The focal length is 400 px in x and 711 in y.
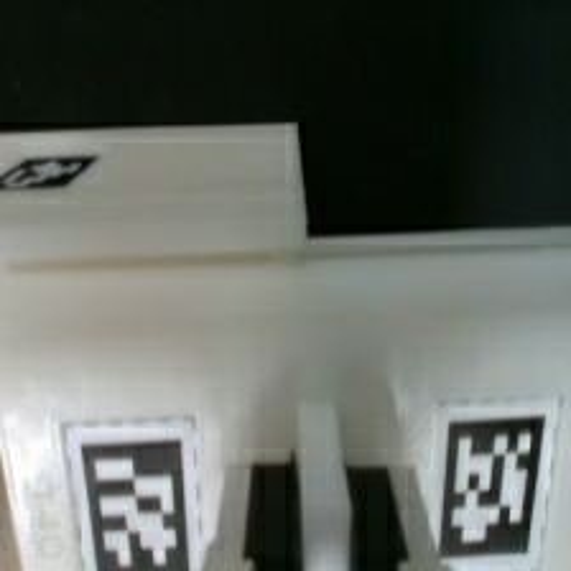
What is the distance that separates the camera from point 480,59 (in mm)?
122

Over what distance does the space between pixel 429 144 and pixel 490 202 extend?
0.02 m

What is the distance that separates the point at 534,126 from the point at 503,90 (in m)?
0.01

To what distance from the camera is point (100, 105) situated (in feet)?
0.41

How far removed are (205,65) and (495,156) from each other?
92 mm

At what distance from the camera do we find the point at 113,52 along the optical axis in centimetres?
12.2

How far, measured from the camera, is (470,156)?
12.8 cm

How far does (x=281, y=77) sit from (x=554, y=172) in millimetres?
89

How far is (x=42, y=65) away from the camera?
122 millimetres

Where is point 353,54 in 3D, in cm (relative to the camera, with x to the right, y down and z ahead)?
(1.9, -3.8, 12.2)

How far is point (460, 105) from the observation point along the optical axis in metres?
0.12

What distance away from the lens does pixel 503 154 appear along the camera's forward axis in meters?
0.13

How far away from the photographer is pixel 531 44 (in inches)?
4.78

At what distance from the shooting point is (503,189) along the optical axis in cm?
13.0

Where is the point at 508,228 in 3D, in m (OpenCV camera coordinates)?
(0.072, -0.010, 0.133)

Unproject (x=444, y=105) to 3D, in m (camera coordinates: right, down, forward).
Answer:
(0.048, -0.030, 0.125)
